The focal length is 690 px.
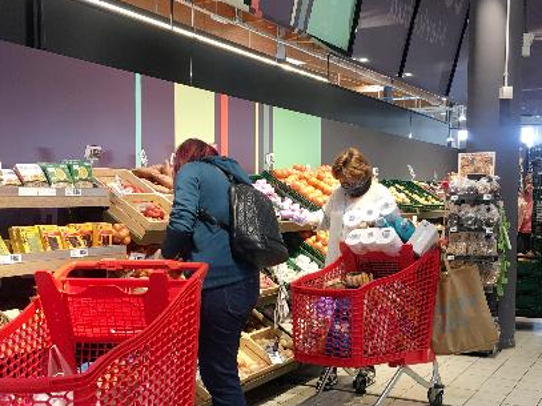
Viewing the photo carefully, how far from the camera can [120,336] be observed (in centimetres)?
255

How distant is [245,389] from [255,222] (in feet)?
5.06

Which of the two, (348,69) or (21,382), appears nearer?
(21,382)

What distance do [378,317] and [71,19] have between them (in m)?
3.07

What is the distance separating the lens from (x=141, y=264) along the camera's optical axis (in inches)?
112

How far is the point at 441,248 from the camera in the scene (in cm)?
439

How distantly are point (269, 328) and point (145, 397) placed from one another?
3.03 metres

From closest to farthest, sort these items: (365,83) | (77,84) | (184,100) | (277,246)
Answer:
(277,246)
(77,84)
(184,100)
(365,83)

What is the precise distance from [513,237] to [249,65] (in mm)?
3166

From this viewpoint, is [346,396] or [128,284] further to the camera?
[346,396]

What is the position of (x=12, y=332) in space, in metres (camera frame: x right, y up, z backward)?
(-0.85, -0.43, -2.30)

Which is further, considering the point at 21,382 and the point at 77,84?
the point at 77,84

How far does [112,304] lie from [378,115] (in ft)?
27.2

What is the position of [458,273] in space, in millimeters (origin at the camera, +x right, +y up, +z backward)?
(1229, -462, -4494)

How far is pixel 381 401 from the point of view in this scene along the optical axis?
13.5ft

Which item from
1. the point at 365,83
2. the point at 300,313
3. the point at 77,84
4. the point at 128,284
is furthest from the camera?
the point at 365,83

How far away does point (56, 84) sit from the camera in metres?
4.69

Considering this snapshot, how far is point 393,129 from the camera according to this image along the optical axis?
36.2ft

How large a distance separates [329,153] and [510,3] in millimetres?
2589

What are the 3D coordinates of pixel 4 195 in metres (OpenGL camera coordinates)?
(-1.25, 0.04, -3.29)

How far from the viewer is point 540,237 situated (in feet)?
24.4

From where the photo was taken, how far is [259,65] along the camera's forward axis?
739 centimetres

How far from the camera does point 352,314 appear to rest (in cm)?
390
